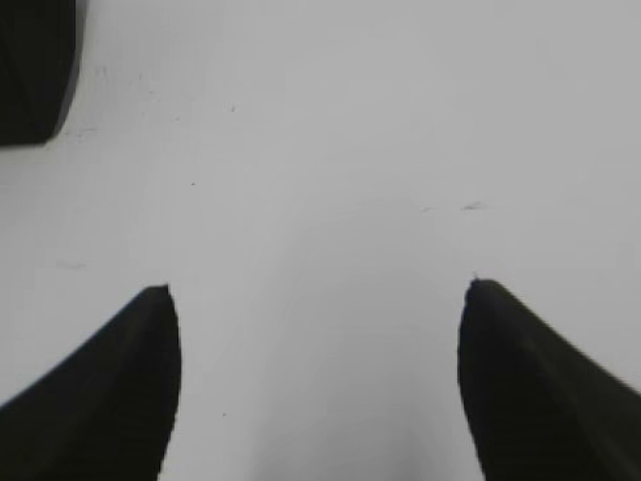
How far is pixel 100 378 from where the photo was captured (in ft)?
0.286

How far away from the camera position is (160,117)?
0.386 metres

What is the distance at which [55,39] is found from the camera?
14.76 inches

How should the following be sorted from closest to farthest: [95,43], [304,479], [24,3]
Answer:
[304,479] < [24,3] < [95,43]

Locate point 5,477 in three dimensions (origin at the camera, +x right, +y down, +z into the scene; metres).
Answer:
(-0.031, 0.024, 0.066)

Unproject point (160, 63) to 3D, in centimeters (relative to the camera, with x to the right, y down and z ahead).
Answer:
(-10.2, -11.3, 40.6)

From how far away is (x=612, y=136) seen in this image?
398mm

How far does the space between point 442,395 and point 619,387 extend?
239 millimetres

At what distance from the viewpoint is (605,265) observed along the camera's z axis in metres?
0.354

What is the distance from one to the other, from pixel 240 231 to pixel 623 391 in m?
0.282

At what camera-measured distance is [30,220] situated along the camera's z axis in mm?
350

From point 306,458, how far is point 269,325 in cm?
6.6

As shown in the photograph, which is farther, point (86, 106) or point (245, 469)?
point (86, 106)

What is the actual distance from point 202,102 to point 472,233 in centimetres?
18.1

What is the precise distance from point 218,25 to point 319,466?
0.936 ft

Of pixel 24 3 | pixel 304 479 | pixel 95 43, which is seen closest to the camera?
pixel 304 479

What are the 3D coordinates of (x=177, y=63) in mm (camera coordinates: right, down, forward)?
(-92, -114, 407)

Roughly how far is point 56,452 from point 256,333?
255mm

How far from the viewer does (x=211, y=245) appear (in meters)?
0.347

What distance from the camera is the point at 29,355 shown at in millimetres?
315

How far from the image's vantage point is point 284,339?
32.5cm

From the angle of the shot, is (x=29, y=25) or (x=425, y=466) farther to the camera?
(x=29, y=25)
